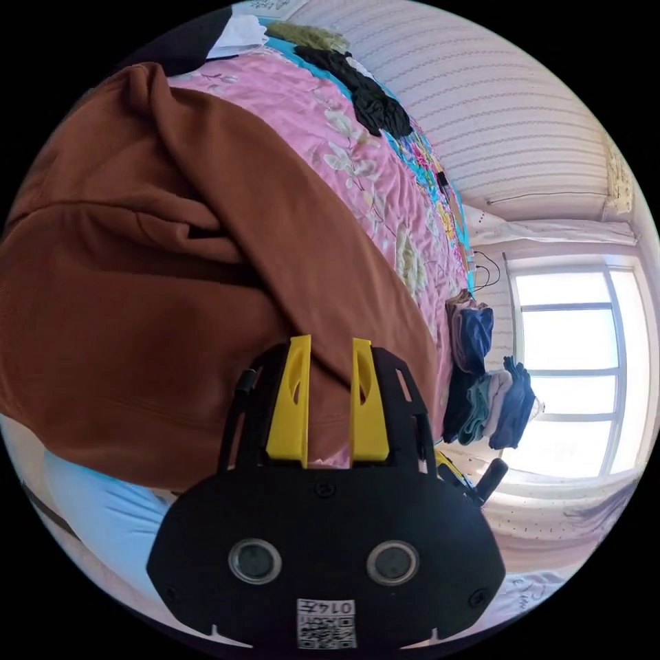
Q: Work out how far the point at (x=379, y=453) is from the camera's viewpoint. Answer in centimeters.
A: around 6.1cm
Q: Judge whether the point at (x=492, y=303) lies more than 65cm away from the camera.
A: yes
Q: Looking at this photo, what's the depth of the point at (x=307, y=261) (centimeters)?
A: around 18.3cm
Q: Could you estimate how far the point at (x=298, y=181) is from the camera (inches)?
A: around 6.4in
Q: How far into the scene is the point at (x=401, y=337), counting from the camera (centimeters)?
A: around 32.3cm
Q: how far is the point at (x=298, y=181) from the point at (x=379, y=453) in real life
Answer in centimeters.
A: around 23.3cm
